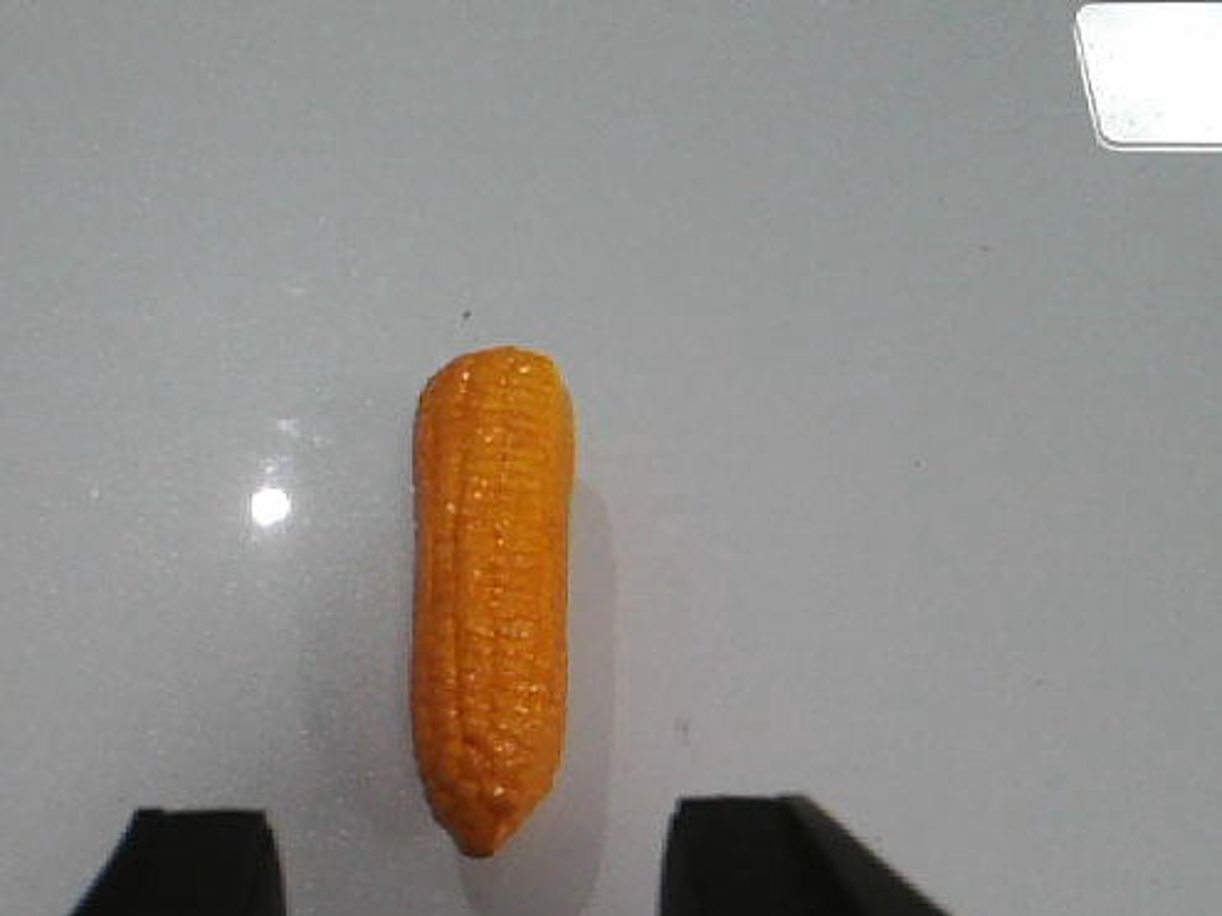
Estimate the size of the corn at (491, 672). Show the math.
True size ~ 13.2 cm
Edge pixels: (490, 853), (495, 349)
Size in the image = sqrt((495 - 490)**2 + (853 - 349)**2) = 504 px
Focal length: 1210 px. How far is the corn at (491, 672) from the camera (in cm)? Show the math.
Distance = focal length * true size / size in the image = 1210 * 13.2 / 504 = 31.7 cm
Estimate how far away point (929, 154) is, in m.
0.404
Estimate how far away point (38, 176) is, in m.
0.428
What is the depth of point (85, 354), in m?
0.390
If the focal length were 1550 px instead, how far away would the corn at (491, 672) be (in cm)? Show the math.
Distance = focal length * true size / size in the image = 1550 * 13.2 / 504 = 40.6 cm
